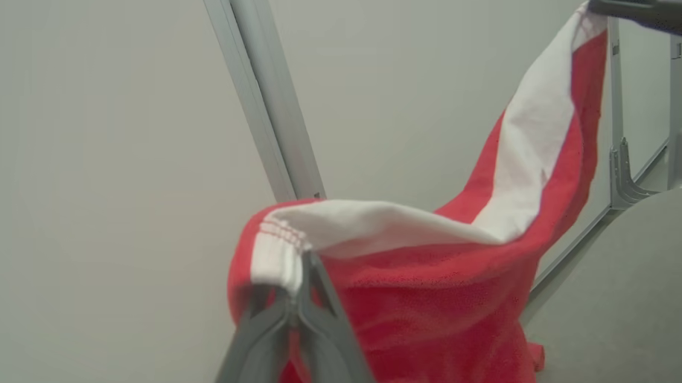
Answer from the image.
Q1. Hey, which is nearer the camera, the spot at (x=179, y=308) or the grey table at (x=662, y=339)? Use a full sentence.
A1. In the comparison between the spot at (x=179, y=308) and the grey table at (x=662, y=339), the closer to the camera is the grey table at (x=662, y=339).

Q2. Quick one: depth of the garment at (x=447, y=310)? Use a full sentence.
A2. From the lens, the garment at (x=447, y=310) is about 0.156 metres away.

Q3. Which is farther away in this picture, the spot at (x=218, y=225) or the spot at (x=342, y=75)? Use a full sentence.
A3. Between the spot at (x=218, y=225) and the spot at (x=342, y=75), the greater distance from the camera belongs to the spot at (x=342, y=75).

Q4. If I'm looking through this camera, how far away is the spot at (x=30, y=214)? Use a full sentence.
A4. The distance from the camera to the spot at (x=30, y=214) comes out to 0.272 metres.

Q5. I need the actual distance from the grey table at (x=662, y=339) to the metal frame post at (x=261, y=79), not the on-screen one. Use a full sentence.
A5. A string stretched from the grey table at (x=662, y=339) to the metal frame post at (x=261, y=79) would measure 0.449 metres.

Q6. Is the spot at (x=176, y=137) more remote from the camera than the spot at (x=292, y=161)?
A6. Nope

